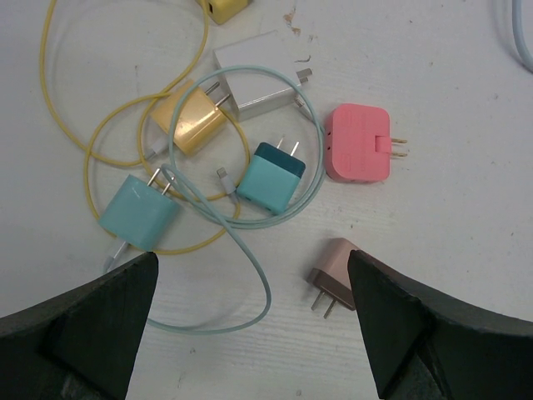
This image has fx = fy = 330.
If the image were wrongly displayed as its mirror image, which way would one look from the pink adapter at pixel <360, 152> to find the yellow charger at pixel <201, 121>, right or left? Right
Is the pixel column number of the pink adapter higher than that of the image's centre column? Yes
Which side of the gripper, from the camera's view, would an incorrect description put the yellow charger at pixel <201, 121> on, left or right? Right
